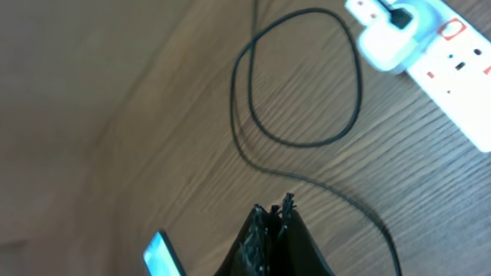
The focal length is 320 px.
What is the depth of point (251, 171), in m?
0.448
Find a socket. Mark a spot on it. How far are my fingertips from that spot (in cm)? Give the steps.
Where the fingertips would meet: at (280, 224), depth ≈ 9.5 cm
Socket: at (478, 85), depth ≈ 27.0 cm
Ahead = object depth - fingertip depth = 27.0 - 9.5 = 17.5 cm
Right of the fingertips ≈ 16.9 cm
Down from the fingertips ≈ -5.3 cm
Straight-line distance = sqrt(ahead^2 + right^2 + down^2) = sqrt(17.5^2 + 16.9^2 + (-5.3)^2) = 24.9 cm
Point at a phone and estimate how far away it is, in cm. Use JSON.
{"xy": [165, 264], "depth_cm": 53.3}
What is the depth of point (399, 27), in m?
0.279
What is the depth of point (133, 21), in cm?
55.2
